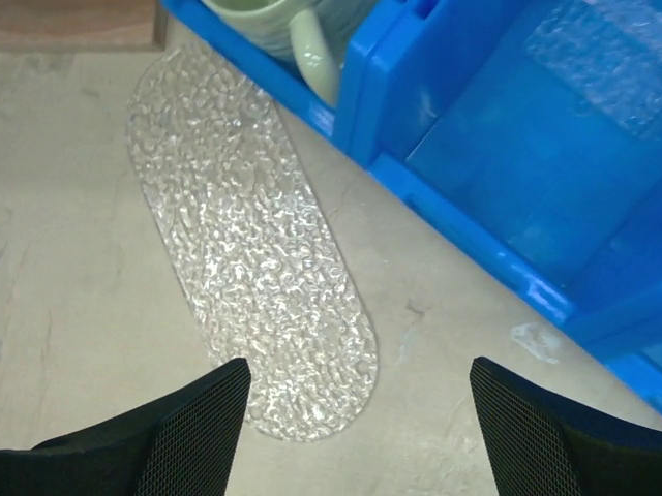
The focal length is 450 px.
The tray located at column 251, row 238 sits 12.5 inches from the camera.
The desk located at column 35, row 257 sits 14.7 inches from the camera.
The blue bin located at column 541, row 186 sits 10.3 inches from the camera.
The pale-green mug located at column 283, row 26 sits 8.8 inches from the camera.
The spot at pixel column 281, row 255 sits 12.3 inches from the camera.
